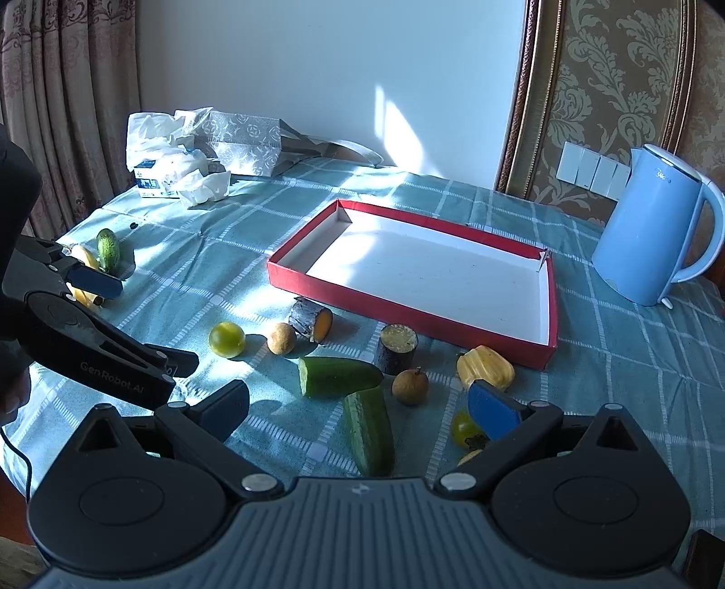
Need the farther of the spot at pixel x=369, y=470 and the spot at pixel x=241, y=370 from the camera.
The spot at pixel x=241, y=370.

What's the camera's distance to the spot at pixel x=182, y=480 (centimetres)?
5.2 cm.

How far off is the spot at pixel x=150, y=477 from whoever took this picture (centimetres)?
5.0 cm.

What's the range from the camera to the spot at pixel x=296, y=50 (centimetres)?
70.3 cm.

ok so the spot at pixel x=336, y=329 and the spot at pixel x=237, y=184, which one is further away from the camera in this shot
The spot at pixel x=237, y=184.

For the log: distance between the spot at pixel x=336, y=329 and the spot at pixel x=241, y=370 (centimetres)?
10.3 cm.

